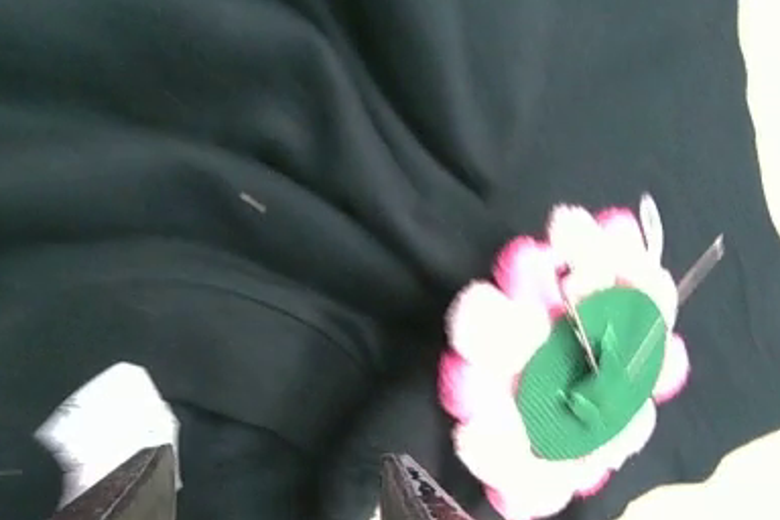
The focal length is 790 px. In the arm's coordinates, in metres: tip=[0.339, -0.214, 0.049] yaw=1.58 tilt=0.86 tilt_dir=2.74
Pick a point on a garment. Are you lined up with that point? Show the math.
Garment: pixel (63, 110)
Spot straight below the gripper: (223, 440)
Error right in the picture ≈ -0.036 m
Error up in the picture ≈ 0.064 m
Picture right, in the arm's axes = (cos(yaw), sin(yaw)) = (cos(1.58), sin(1.58)) = (-0.009, 1.000)
Picture up, in the arm's axes = (-sin(yaw), cos(yaw)) = (-1.000, -0.009)
Move = error right · picture right + error up · picture up = -0.036 · (-0.009, 1.000) + 0.064 · (-1.000, -0.009) = (-0.064, -0.037) m
Target = tip + move = (0.339, -0.214) + (-0.064, -0.037) = (0.275, -0.251) m
Length of the move = √((-0.064)² + (-0.037)²) = 0.074 m
Lined up (within 0.02 m)? 0.074 ≥ 0.02, so no
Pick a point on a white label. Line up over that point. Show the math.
White label: pixel (108, 421)
Spot straight below the gripper: (223, 440)
Error right in the picture ≈ -0.026 m
Error up in the picture ≈ 0.007 m
Picture right, in the arm's axes = (cos(yaw), sin(yaw)) = (cos(1.58), sin(1.58)) = (-0.009, 1.000)
Picture up, in the arm's axes = (-sin(yaw), cos(yaw)) = (-1.000, -0.009)
Move = error right · picture right + error up · picture up = -0.026 · (-0.009, 1.000) + 0.007 · (-1.000, -0.009) = (-0.007, -0.026) m
Target = tip + move = (0.339, -0.214) + (-0.007, -0.026) = (0.332, -0.240) m
Length of the move = √((-0.007)² + (-0.026)²) = 0.027 m
Lined up before the move (within 0.02 m)? 0.027 ≥ 0.02, so no
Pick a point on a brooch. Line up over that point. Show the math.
Brooch: pixel (575, 364)
Spot straight below the gripper: (223, 440)
Error right in the picture ≈ 0.061 m
Error up in the picture ≈ 0.018 m
Picture right, in the arm's axes = (cos(yaw), sin(yaw)) = (cos(1.58), sin(1.58)) = (-0.009, 1.000)
Picture up, in the arm's axes = (-sin(yaw), cos(yaw)) = (-1.000, -0.009)
Move = error right · picture right + error up · picture up = 0.061 · (-0.009, 1.000) + 0.018 · (-1.000, -0.009) = (-0.019, 0.061) m
Target = tip + move = (0.339, -0.214) + (-0.019, 0.061) = (0.320, -0.153) m
Length of the move = √((-0.019)² + 0.061²) = 0.064 m
Lined up before the move (within 0.02 m)? 0.064 ≥ 0.02, so no
